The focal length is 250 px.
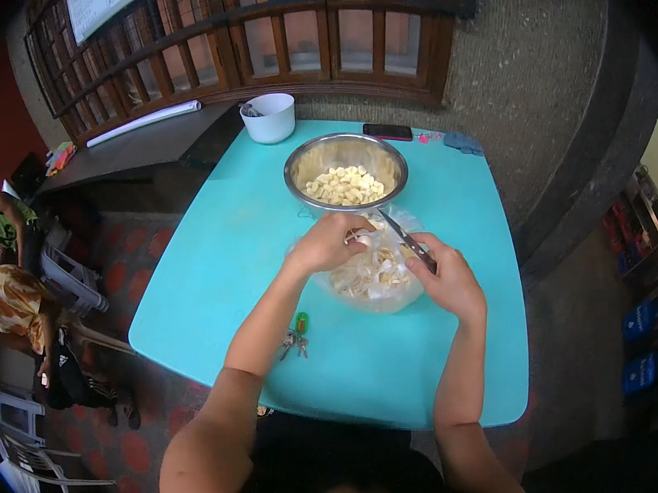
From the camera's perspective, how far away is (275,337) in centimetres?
31.6

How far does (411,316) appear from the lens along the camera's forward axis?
427 mm

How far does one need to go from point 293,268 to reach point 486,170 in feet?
2.322

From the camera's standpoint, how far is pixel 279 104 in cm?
71.7

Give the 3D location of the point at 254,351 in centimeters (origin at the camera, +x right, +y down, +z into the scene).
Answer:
(-9.9, 13.9, 30.5)

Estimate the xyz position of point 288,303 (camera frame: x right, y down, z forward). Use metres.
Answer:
(-0.051, 0.072, 0.311)

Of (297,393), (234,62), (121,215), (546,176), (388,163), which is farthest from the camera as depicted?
(121,215)

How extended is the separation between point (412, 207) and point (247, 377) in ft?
1.727

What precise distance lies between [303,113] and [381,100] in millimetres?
294

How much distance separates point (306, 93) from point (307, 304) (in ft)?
2.355

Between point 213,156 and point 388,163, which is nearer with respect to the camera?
point 388,163

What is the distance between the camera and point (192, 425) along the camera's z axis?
177 mm

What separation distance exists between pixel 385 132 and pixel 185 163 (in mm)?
625

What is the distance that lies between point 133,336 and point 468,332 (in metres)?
0.642

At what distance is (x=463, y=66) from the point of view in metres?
0.567

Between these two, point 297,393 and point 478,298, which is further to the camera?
point 297,393

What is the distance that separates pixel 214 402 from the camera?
0.708 ft

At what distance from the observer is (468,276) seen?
26.2 cm

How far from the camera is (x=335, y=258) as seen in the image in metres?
0.319

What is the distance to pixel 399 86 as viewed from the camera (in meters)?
0.688

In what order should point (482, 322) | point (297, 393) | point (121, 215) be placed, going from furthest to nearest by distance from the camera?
point (121, 215) > point (297, 393) > point (482, 322)

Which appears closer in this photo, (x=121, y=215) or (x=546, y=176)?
(x=546, y=176)

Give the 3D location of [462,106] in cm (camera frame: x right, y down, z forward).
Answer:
(46.9, -49.1, 69.4)
